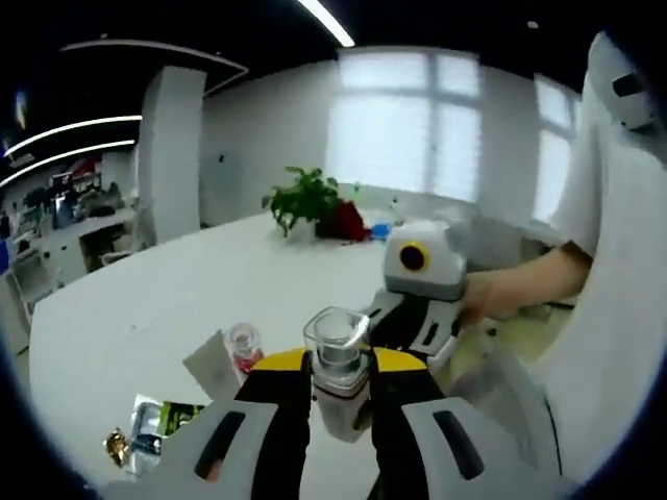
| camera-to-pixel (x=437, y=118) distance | 188 cm |
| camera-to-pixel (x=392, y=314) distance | 20 cm |
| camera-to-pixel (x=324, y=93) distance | 220 cm |
